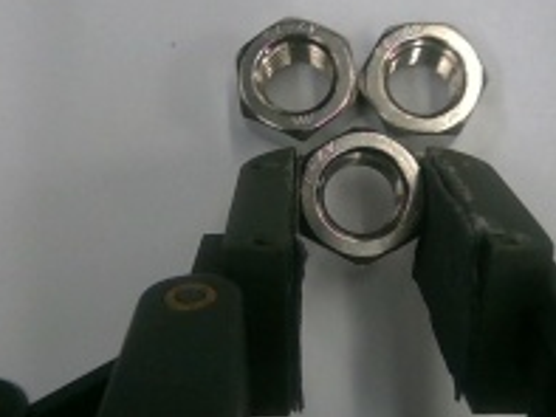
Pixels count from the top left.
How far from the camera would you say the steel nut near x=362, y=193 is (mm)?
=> 105 millimeters.
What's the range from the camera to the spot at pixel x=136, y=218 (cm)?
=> 11.8 centimeters.
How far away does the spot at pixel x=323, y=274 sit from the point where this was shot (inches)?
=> 4.5 inches.
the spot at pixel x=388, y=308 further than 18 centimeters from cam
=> No.
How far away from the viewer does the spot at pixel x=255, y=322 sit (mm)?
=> 74 millimeters.
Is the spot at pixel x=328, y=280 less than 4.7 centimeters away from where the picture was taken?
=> No.
